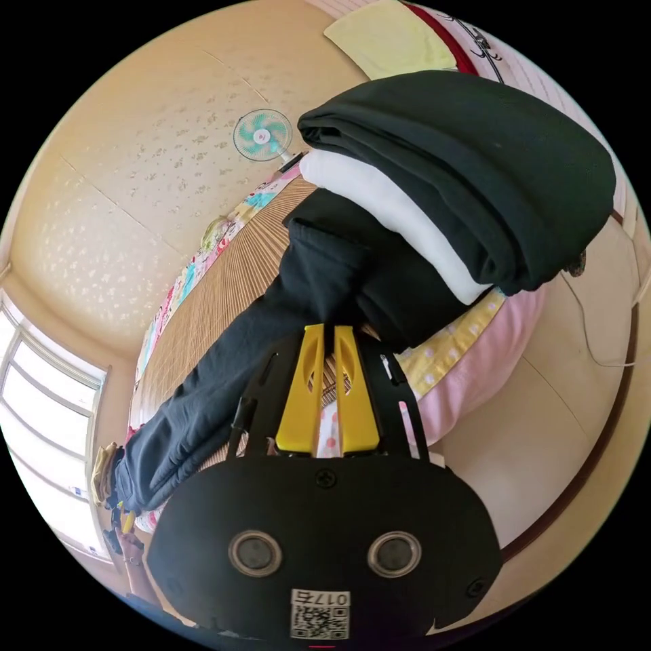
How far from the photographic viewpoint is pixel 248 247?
21.36 inches

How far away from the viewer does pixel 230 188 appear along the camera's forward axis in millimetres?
1134

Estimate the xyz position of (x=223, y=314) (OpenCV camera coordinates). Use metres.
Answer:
(-0.245, -0.044, 0.416)

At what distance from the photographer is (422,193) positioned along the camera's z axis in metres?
0.08

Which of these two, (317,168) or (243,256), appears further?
(243,256)

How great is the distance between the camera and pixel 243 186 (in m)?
1.17

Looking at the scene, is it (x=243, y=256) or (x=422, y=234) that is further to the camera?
(x=243, y=256)

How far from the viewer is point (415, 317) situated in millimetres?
136

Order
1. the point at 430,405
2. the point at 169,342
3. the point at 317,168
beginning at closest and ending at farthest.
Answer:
the point at 430,405
the point at 317,168
the point at 169,342

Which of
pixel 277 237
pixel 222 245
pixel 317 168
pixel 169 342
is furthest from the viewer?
pixel 222 245

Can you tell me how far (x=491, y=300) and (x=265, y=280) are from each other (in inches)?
14.59

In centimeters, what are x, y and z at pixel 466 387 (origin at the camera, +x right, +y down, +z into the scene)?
(12.7, 4.9, 13.8)

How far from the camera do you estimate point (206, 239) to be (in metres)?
1.06

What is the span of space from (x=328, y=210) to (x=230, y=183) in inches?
59.78

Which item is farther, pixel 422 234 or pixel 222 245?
pixel 222 245

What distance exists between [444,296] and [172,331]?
96.8 centimetres

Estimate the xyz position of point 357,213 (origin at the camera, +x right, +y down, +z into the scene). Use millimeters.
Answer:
(39, -148, 208)

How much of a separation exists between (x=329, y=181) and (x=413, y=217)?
0.579 feet

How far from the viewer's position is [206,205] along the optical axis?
3.711ft

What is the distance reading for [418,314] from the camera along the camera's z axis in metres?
0.14

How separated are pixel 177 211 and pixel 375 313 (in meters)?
1.76

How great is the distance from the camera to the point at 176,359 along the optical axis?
0.52m

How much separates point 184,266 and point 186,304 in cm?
94.1
